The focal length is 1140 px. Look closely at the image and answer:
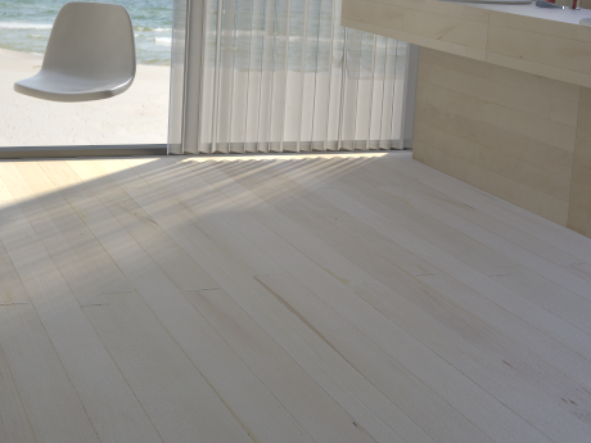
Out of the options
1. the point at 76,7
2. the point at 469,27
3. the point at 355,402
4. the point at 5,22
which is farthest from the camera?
the point at 5,22

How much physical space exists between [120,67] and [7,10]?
10671 millimetres

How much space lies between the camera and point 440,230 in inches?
156

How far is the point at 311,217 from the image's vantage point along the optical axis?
403cm

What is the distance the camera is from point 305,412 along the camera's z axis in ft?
8.03

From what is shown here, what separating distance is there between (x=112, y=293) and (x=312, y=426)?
0.94 meters

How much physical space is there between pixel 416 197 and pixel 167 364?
1.97 metres

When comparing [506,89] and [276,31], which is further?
[276,31]

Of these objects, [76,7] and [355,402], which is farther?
[76,7]

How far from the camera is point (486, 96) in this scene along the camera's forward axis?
4537 mm

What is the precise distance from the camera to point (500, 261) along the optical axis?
11.9 feet

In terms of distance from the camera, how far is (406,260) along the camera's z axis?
11.8ft

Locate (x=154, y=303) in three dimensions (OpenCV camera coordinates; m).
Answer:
(-0.37, 0.21, 3.06)

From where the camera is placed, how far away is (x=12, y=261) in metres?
3.35

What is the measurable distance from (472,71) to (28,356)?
2545mm

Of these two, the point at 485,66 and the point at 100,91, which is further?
the point at 485,66

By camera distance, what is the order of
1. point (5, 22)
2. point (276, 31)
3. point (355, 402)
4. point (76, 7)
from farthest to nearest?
point (5, 22)
point (276, 31)
point (76, 7)
point (355, 402)

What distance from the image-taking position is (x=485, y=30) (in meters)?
3.77

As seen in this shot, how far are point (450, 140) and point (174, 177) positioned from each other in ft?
3.92

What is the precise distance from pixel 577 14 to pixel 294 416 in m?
1.96

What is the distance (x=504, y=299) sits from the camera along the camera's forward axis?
10.7 feet

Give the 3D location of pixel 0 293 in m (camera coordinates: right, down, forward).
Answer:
(-0.78, 0.19, 3.07)

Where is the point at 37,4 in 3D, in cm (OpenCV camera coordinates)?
(-329, -277, 1443)
